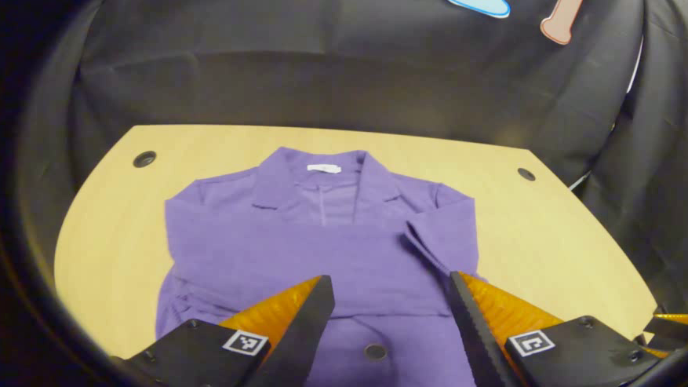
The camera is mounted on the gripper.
What's the distance between the spot at pixel 211,67 and the spot at pixel 369,46 in metres? Leave out the unit.

0.366

At what distance from the camera does the spot at pixel 369,46 appear in metres? Leave out the unit.

0.430

If I'm looking through this camera, how far away is the spot at pixel 211,67 in metres? Leave out the unit.

0.451

nearer the camera? the spot at pixel 237,248 or the spot at pixel 222,83

spot at pixel 237,248

camera to the spot at pixel 427,115 distance pls
Measure in metres. Leave out the unit.

0.553

